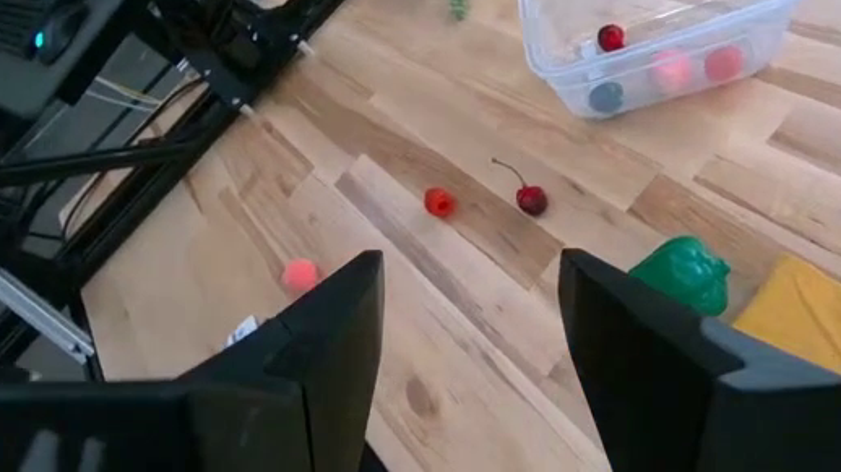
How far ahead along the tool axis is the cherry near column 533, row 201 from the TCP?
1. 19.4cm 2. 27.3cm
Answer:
2
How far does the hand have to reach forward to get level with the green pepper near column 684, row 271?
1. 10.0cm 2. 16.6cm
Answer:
2
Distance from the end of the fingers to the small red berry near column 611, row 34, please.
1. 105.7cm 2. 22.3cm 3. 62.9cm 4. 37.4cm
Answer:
4
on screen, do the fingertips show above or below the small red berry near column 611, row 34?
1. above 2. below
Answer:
2
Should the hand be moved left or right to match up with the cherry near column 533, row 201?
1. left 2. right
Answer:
2
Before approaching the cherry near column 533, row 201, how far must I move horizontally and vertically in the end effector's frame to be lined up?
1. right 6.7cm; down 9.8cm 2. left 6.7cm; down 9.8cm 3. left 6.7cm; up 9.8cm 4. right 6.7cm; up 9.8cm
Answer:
1
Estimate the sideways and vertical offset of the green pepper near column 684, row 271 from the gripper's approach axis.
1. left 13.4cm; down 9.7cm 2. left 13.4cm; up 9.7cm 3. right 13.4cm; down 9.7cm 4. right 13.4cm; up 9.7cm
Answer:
3
